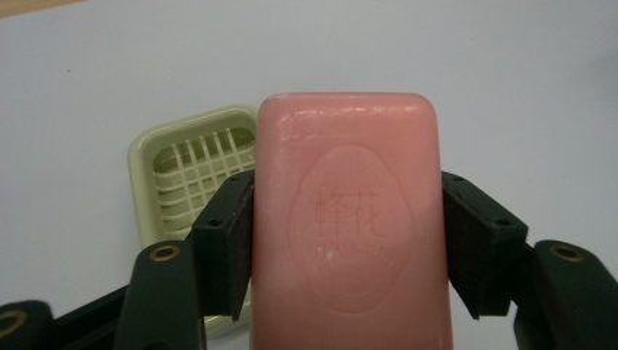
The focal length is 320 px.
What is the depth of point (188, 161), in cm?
20.1
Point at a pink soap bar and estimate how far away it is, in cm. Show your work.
Pixel: (350, 282)
Edges: (254, 221), (442, 221)
Size in the image = 442 - 254 = 188 px
Actual size ≈ 4.6 cm
Depth = focal length × actual size / size in the image = 320 × 4.6 / 188 = 7.8 cm
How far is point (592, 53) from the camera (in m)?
0.29
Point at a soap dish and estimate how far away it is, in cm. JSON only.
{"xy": [187, 153], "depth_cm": 20.4}
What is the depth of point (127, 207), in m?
0.20
